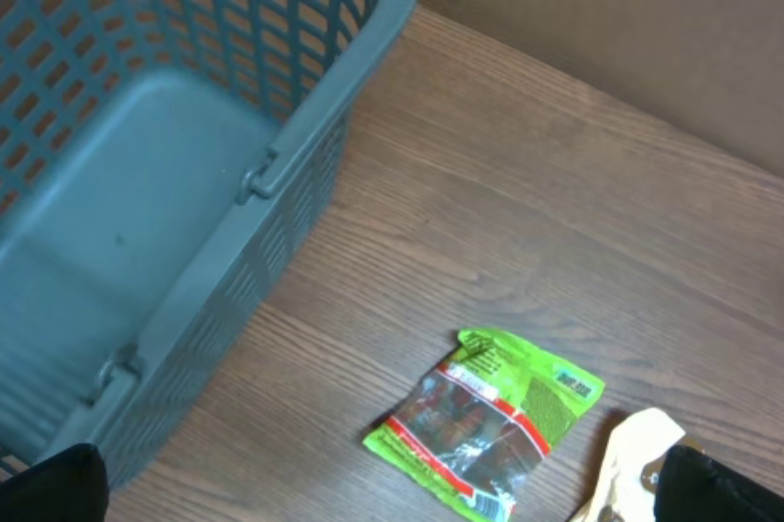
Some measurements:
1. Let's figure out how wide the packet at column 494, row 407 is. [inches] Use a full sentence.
The packet at column 494, row 407 is roughly 4.8 inches across.
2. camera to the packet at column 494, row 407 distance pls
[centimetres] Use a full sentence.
The z-distance from the camera to the packet at column 494, row 407 is 44.0 centimetres.
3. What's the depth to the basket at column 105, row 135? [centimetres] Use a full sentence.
The camera is separated from the basket at column 105, row 135 by 50.2 centimetres.
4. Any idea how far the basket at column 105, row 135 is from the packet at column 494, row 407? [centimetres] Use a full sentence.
From the basket at column 105, row 135 to the packet at column 494, row 407 it is 44.3 centimetres.
